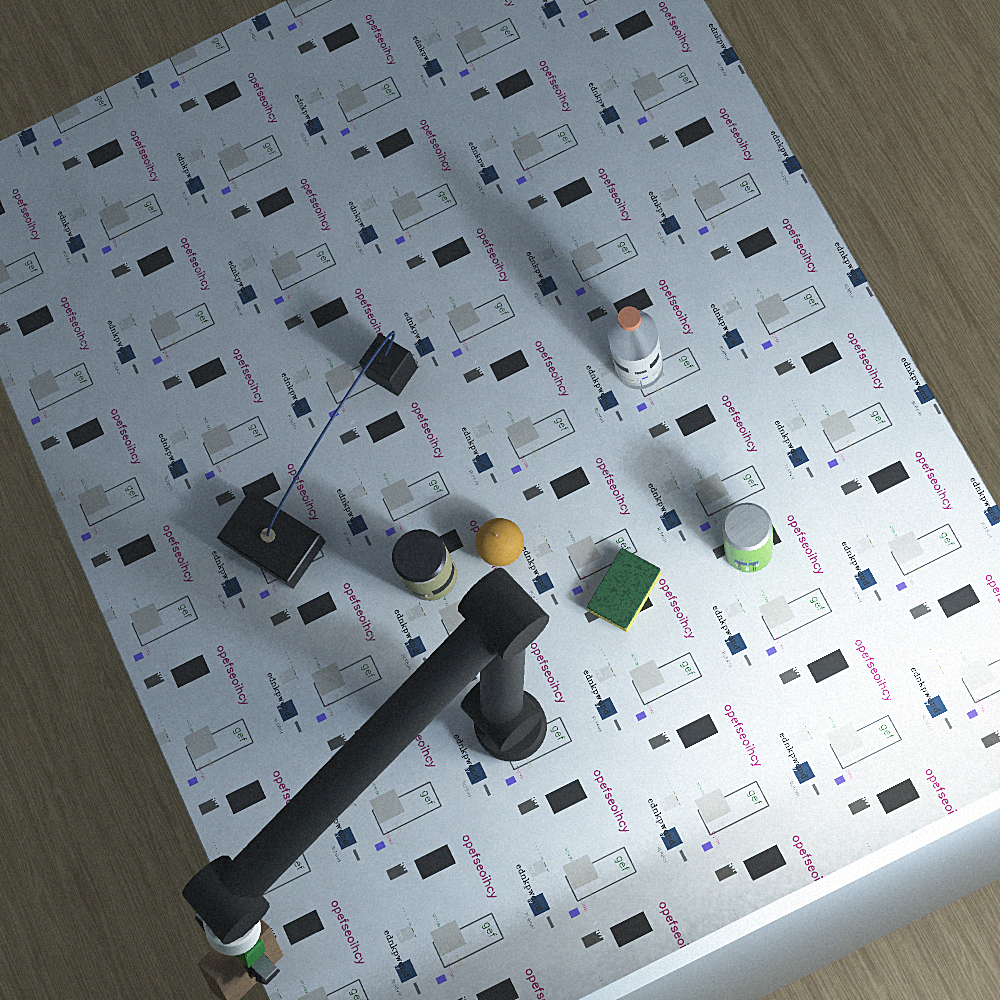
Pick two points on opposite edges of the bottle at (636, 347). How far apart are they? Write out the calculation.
Real span ≈ 6.4 cm
Edges: (611, 352), (658, 343)
Span in the image = √((658 - 611)² + (352 - 343)²) = 48 px
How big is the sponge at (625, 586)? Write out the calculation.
Real span ≈ 9.7 cm
Edges: (606, 620), (642, 559)
Span in the image = √((642 - 606)² + (620 - 559)²) = 71 px
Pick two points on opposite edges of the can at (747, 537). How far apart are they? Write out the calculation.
Real span ≈ 6.4 cm
Edges: (723, 539), (772, 536)
Span in the image = √((772 - 723)² + (539 - 536)²) = 49 px
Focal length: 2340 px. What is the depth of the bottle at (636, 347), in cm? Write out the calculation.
Distance from the camera = focal length · real span / span in the image = 2340 · 6.4 / 48 = 312.0 cm
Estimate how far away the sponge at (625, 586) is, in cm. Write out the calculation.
Distance from the camera = focal length · real span / span in the image = 2340 · 9.7 / 71 = 319.7 cm
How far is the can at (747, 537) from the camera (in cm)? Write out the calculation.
Distance from the camera = focal length · real span / span in the image = 2340 · 6.4 / 49 = 305.6 cm
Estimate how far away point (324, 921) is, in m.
3.112
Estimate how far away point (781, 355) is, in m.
3.254
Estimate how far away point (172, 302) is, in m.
3.394
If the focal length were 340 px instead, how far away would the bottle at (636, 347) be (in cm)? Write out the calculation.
Distance from the camera = focal length · real span / span in the image = 340 · 6.4 / 48 = 45.3 cm
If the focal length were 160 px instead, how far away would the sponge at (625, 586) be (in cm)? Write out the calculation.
Distance from the camera = focal length · real span / span in the image = 160 · 9.7 / 71 = 21.9 cm
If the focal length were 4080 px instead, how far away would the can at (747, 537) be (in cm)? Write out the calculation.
Distance from the camera = focal length · real span / span in the image = 4080 · 6.4 / 49 = 532.9 cm
